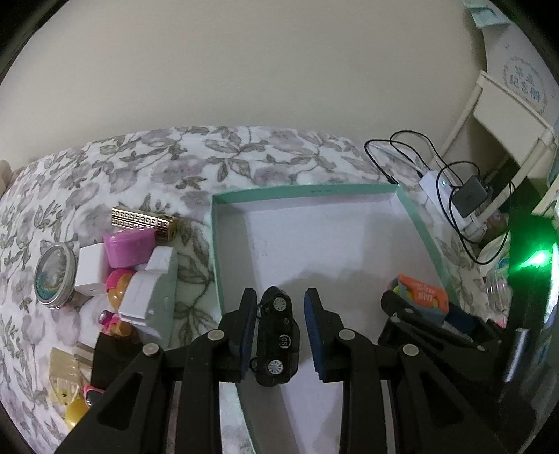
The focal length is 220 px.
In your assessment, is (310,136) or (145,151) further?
(310,136)

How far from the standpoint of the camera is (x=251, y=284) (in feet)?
0.589

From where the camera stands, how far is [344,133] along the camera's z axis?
37.7 centimetres

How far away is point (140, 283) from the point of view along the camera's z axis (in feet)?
0.388

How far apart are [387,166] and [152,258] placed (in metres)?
0.363

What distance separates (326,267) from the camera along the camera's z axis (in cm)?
19.8

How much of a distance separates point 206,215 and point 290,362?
0.522 feet

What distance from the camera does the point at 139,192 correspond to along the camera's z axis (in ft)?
0.713

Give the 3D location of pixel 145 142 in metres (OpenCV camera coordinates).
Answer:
(-0.214, -0.158, 0.271)

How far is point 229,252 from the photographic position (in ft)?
0.630

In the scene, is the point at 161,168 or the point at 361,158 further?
the point at 361,158

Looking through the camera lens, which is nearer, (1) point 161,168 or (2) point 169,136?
(1) point 161,168

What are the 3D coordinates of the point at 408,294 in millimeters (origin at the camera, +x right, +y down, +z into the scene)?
(113, 47, 158)

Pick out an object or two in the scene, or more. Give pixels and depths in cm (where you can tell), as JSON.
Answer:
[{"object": "teal-rimmed box", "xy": [303, 190], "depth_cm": 21.6}, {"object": "pink tub", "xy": [131, 246], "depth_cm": 14.3}, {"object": "round tin", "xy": [56, 275]}, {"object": "black toy car", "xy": [279, 335], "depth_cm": 13.2}, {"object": "white adapter", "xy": [91, 270]}, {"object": "white block", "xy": [154, 293], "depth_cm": 12.0}]

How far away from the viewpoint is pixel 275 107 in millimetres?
328

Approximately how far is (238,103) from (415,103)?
1.155 feet

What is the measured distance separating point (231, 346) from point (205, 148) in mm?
277

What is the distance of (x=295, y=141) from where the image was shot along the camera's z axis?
30.8 centimetres
